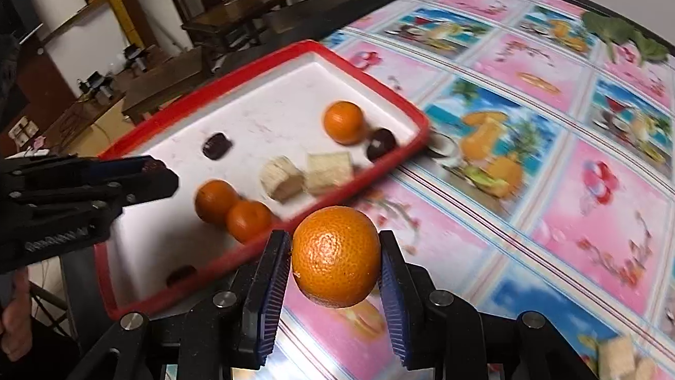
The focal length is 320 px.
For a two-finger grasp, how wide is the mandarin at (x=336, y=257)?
3.1 cm.
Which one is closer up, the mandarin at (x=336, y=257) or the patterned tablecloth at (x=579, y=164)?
The mandarin.
